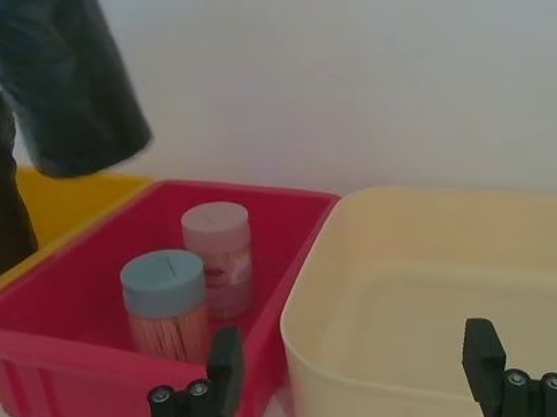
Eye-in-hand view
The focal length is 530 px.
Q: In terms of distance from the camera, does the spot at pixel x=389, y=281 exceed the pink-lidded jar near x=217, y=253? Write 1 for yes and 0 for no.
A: 1
